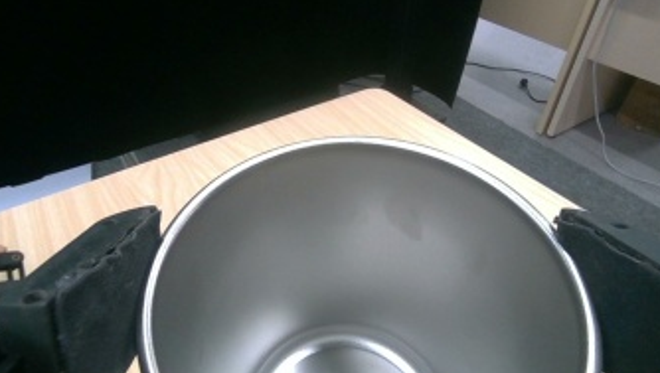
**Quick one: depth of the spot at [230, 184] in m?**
0.09

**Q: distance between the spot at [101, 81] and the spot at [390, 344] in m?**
0.81

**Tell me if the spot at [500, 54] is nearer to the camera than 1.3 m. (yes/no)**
no

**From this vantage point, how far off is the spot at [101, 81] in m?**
0.76

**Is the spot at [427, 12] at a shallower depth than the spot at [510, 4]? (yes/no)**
yes

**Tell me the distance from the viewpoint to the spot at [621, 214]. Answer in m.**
1.38

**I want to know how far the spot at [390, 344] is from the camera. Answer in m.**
0.11

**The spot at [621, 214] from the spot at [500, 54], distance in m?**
1.19

